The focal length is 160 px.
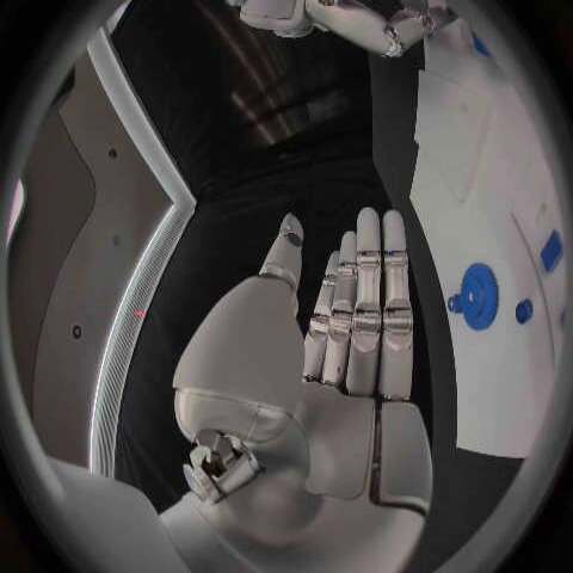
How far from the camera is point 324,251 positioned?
0.807 metres

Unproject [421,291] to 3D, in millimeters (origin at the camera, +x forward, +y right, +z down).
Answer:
(306, 311, 8)

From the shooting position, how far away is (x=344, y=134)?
89.4cm

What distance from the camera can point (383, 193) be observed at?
33.07 inches

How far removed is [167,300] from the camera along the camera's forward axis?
1.014 meters

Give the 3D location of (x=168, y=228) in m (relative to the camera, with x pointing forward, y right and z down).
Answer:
(1.182, -1.084, -0.426)

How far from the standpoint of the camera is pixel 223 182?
1.281m

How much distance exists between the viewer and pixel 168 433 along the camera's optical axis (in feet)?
2.007

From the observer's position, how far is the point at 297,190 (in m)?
1.058

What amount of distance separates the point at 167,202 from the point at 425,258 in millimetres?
1718

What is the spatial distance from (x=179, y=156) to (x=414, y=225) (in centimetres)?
162.0

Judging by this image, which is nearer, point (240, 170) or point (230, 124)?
point (230, 124)

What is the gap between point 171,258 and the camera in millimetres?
1218

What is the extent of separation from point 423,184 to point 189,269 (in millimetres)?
1316

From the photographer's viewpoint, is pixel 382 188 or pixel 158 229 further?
pixel 158 229

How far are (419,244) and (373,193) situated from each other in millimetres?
732

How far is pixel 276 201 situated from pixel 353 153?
0.659 metres

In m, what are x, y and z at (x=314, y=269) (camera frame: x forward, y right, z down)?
(0.782, 0.121, -0.073)

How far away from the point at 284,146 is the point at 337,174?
0.421 metres

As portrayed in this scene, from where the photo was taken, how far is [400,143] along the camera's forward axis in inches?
10.74
